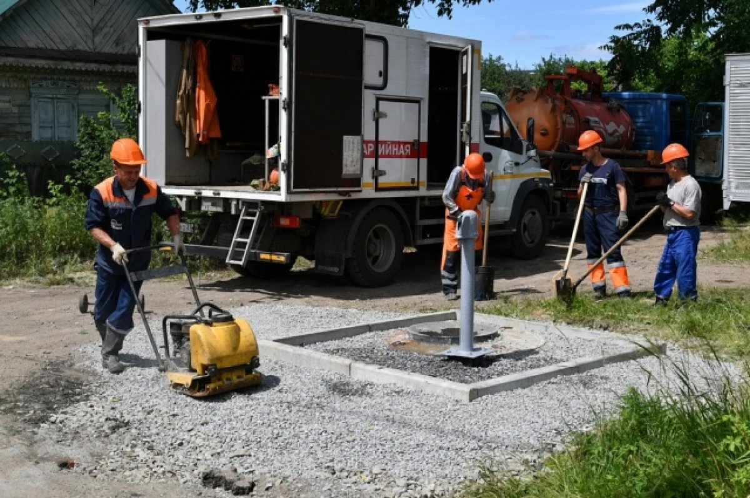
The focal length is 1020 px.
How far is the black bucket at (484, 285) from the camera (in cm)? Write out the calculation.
Opposite edges: (484, 266), (484, 300)
Real span ≈ 40.0 cm
Span in pixels = 300 − 266 = 34 px
Depth = focal length × real span / span in pixels = 1020 × 40.0 / 34 = 1200.0 cm
